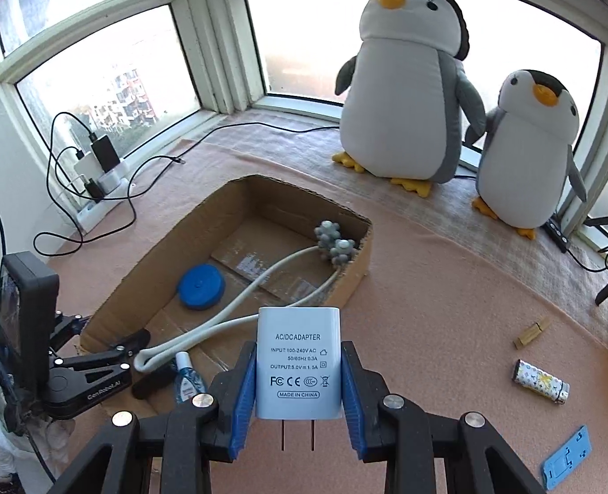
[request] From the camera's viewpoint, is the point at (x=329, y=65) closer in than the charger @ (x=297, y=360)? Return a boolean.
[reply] false
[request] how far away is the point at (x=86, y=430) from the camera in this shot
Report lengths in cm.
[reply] I'd say 17.7 centimeters.
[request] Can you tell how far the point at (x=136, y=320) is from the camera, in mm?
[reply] About 244 millimeters from the camera.
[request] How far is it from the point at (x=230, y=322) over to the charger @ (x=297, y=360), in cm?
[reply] Roughly 14.8 centimeters in a straight line.
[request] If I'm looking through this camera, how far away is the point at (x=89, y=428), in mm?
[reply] That's 179 millimeters.
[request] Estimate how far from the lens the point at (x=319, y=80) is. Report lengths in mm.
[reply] 488 millimeters from the camera.
